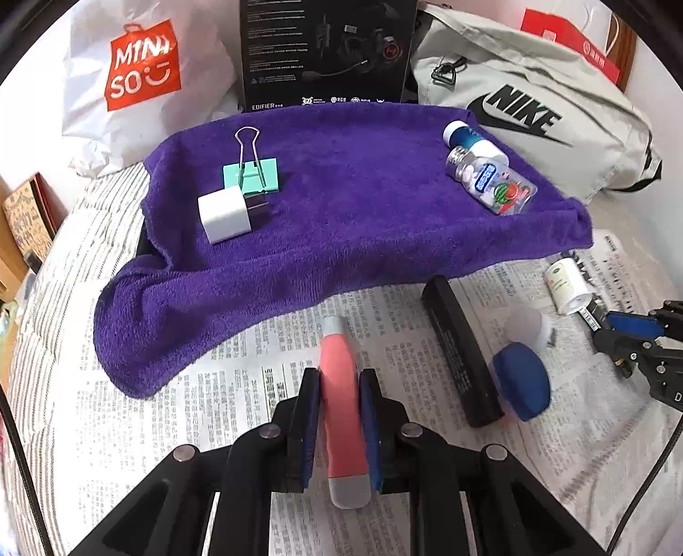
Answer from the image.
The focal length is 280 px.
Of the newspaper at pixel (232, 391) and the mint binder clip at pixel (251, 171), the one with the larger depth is the mint binder clip.
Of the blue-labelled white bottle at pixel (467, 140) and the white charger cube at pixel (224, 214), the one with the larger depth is the blue-labelled white bottle.
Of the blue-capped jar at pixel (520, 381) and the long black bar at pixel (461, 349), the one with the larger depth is the long black bar.
